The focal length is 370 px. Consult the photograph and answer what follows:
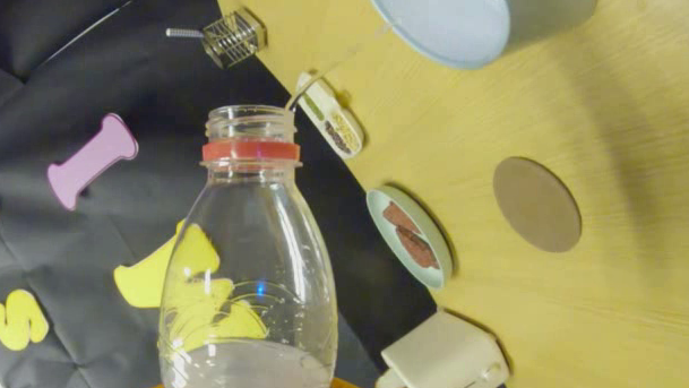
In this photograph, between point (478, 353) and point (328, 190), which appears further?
point (328, 190)

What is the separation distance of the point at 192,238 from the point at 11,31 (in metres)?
1.20

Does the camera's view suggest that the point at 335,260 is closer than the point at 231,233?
No

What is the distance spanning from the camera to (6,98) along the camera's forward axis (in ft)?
2.61

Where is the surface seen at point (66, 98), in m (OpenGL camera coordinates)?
(-0.763, 0.352, -0.816)

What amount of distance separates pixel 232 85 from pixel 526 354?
847mm

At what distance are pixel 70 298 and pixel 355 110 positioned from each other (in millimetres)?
900

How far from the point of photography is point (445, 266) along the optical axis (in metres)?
0.47

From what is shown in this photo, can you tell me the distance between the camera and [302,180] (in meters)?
0.79

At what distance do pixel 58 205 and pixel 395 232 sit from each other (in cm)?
86.5

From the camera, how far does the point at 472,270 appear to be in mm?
460

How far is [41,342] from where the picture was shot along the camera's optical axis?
0.73m

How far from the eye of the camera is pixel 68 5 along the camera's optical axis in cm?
72.0

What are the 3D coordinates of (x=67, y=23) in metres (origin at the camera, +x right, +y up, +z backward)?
(-0.751, 0.637, -0.764)

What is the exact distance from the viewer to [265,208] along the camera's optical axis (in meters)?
0.10

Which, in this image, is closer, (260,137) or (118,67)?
(260,137)

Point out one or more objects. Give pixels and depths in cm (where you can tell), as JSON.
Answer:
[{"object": "coaster", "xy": [536, 204], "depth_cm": 27.6}, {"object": "bench", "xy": [660, 315]}, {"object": "uncapped bottle", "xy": [247, 326], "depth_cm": 9.2}]

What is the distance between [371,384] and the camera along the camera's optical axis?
72.7 centimetres
